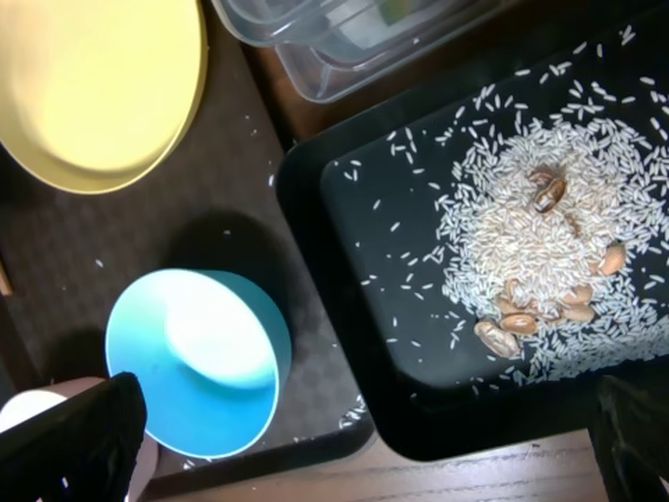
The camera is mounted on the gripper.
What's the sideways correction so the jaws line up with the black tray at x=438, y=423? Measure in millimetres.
Something like 46 mm right.

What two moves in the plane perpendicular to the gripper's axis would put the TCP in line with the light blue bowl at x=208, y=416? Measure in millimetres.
The gripper should go 104 mm left and 159 mm down.

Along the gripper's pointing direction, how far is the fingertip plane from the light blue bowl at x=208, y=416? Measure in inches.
The light blue bowl at x=208, y=416: 6.2 in.

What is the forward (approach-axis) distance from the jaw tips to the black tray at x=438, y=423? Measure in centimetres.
The black tray at x=438, y=423: 13.5 cm.

